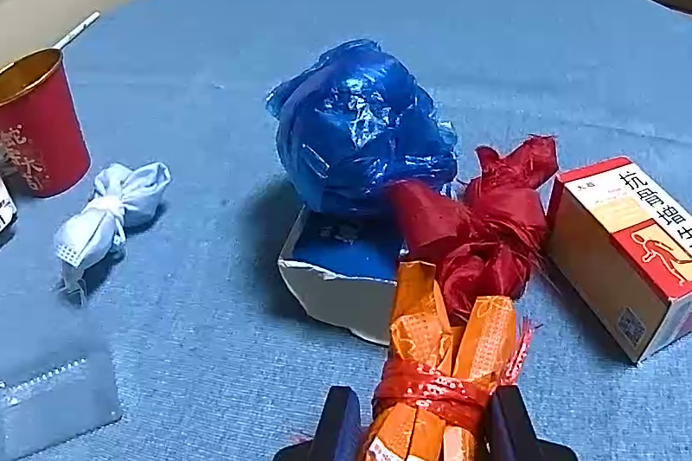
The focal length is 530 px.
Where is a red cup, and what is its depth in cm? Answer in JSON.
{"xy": [27, 103], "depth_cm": 24.6}
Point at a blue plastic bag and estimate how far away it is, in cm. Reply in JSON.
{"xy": [358, 126], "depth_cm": 17.7}
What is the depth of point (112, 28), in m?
0.504
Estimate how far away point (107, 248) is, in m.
0.238
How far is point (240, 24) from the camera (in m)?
0.470
